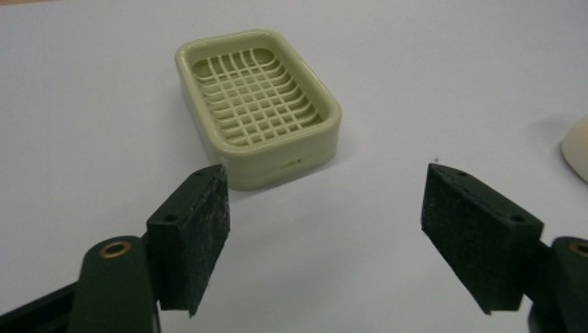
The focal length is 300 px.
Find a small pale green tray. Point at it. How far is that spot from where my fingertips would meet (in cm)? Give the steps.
Where the fingertips would meet: at (319, 186), depth ~ 11.4 cm
Small pale green tray: at (266, 110), depth ~ 20.7 cm
Ahead = object depth - fingertip depth = 20.7 - 11.4 = 9.3 cm
Right of the fingertips ~ -2.8 cm
Down from the fingertips ~ -4.6 cm
Total distance = sqrt(ahead**2 + right**2 + down**2) = sqrt(9.3**2 + (-2.8)**2 + (-4.6)**2) = 10.7 cm
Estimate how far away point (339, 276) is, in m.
0.16
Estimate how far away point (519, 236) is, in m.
0.07
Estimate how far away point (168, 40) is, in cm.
28.1
